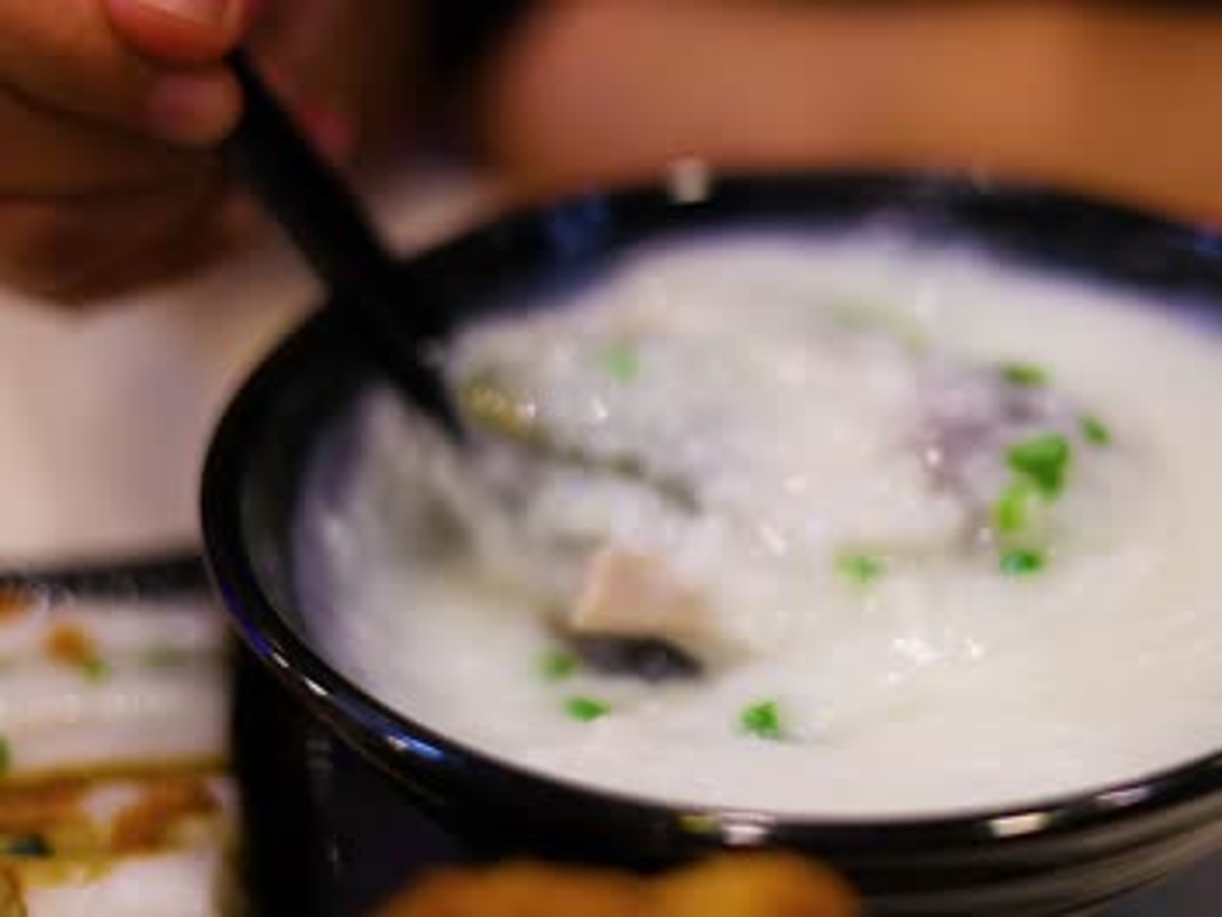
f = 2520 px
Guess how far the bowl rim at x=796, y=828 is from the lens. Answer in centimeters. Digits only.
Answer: 26.6
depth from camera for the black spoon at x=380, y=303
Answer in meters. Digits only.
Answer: 0.358
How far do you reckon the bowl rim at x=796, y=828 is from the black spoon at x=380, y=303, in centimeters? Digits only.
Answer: 12.6
